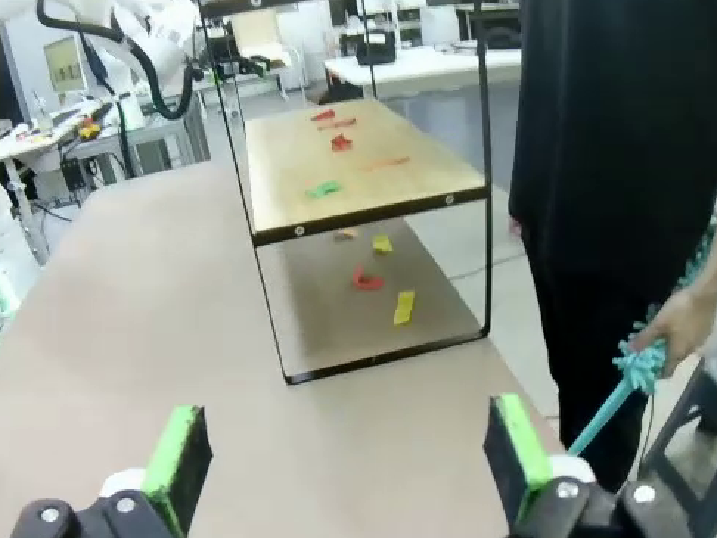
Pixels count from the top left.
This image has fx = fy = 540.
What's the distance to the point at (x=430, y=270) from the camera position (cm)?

Relative to the camera, the point at (x=430, y=270) sits at a depth of 64.4 cm.

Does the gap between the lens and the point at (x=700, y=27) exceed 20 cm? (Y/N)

Y

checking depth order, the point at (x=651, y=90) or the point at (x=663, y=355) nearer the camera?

Of the point at (x=651, y=90) and the point at (x=663, y=355), the lower depth value goes to the point at (x=651, y=90).

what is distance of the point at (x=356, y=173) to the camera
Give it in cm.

The point at (x=356, y=173) sits 50.9 cm from the camera.

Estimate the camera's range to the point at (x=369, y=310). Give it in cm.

The distance between the lens and the point at (x=369, y=310) is 59.6 cm.

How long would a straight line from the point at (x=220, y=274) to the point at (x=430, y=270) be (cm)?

A string stretched from the point at (x=220, y=274) to the point at (x=430, y=270) would measure 28.7 cm.

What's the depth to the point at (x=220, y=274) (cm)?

Seen from the camera, the point at (x=220, y=274) lies at a depth of 72.5 cm.

